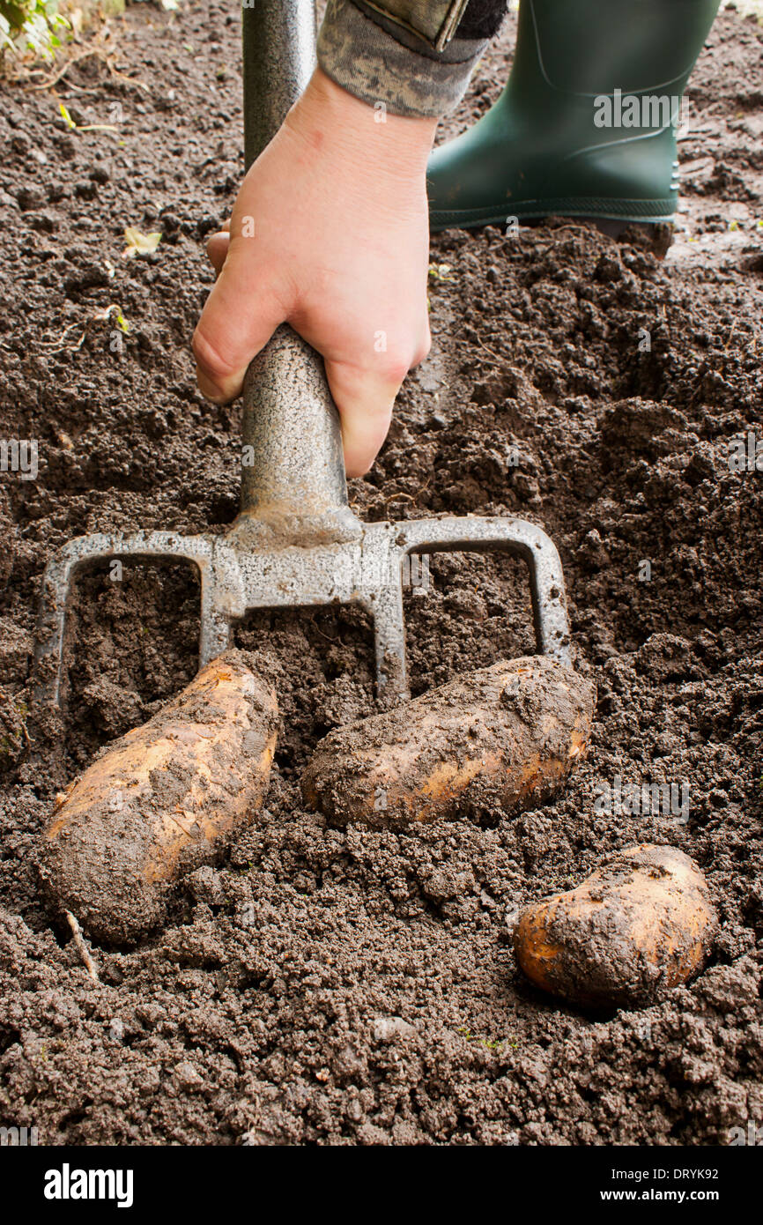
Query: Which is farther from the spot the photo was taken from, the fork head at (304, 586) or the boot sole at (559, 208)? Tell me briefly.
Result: The boot sole.
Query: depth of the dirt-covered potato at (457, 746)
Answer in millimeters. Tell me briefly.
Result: The depth is 433 mm.
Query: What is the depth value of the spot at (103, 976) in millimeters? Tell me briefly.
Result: 401 mm.
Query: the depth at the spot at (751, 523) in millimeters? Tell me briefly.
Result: Close to 528 mm.
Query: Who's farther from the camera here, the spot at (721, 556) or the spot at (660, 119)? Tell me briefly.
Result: The farther one is the spot at (660, 119).
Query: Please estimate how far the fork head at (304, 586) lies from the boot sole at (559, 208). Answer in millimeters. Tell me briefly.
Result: ~353 mm
